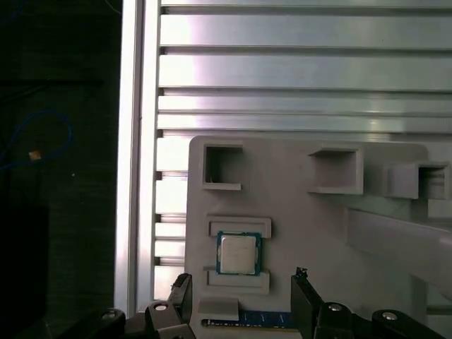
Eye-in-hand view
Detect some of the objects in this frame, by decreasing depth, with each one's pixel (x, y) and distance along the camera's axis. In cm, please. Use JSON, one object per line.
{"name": "blue cable", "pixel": [56, 154], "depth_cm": 114.4}
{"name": "gray plastic tray", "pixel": [298, 192], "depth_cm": 25.4}
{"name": "blue RAM stick", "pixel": [265, 320], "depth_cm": 23.5}

